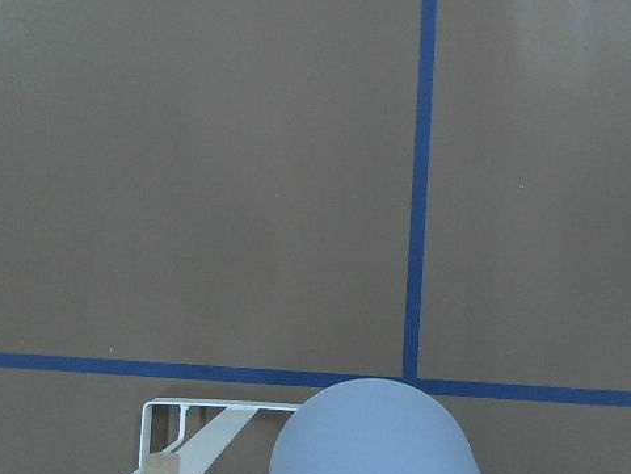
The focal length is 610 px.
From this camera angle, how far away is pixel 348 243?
40.8 cm

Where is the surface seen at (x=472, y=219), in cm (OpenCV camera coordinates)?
(10.5, -1.1, 40.0)

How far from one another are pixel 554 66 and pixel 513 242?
0.396ft

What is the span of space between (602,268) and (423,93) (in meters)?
0.17

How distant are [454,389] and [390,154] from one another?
162 millimetres

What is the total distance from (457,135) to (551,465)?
225 mm

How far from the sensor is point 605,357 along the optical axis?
0.39 metres

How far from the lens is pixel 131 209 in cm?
42.5

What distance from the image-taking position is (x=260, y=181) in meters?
0.42

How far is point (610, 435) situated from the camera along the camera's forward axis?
381 mm

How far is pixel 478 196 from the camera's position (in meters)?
0.40

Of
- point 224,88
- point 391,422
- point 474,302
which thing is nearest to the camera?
point 391,422

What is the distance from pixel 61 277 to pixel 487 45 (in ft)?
1.08

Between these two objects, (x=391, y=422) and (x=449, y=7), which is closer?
(x=391, y=422)

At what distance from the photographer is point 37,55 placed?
0.44 metres

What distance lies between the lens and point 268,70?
0.42 m

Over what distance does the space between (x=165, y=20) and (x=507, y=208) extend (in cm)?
26.7

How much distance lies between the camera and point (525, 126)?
0.40 m

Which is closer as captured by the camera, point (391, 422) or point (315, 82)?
point (391, 422)

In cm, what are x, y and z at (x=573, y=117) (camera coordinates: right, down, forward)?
(17.2, -7.9, 39.8)

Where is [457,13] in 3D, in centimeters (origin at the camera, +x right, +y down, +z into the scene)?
(9.6, -15.1, 41.1)

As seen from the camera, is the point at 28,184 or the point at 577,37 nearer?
the point at 577,37

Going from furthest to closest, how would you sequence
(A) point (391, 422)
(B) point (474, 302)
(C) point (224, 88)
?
(C) point (224, 88) > (B) point (474, 302) > (A) point (391, 422)
